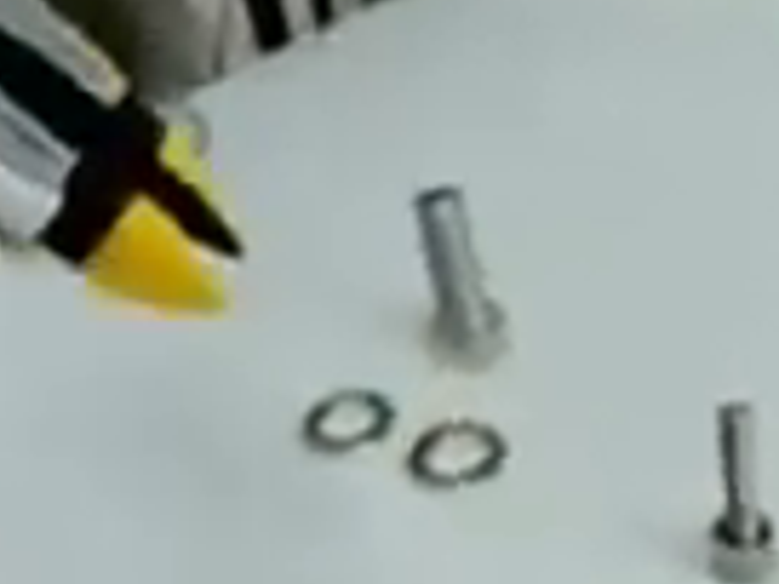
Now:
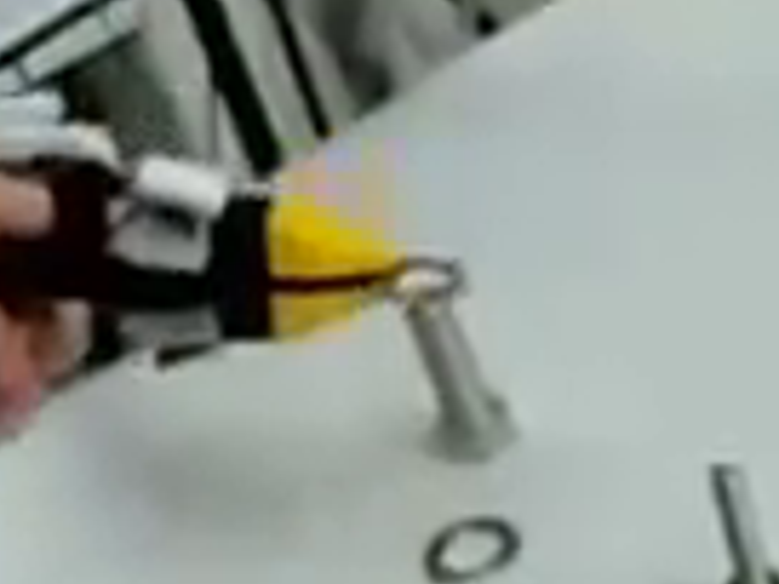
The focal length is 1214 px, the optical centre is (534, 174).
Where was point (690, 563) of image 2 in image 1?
[676, 491]
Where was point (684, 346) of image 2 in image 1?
[689, 277]
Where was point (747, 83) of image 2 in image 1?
[774, 20]
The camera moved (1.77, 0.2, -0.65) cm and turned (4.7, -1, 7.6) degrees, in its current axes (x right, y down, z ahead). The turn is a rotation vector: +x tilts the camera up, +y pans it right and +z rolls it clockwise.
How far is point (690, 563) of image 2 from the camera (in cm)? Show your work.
Same point in image 1: (676, 491)
Lens distortion: too large to triangulate
Depth by eye ≈ 37.3 cm
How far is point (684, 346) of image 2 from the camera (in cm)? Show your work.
Same point in image 1: (689, 277)
Lens distortion: small
Corrected for the turn = (689, 277) rotated by (-4.7, 1, -7.6) degrees = (731, 355)
Disparity in x = 731 - 684 = 47 px
Pixels from centre = 731 - 534 = 197 px
Depth = (focal length * move right - pixels from centre * move ahead) / disparity = (1214 * 1.77 - 197 * (-0.65)) / 47 = (2148.78 - (-128.05)) / 47 = 2276.83 / 47 = 48.4 cm
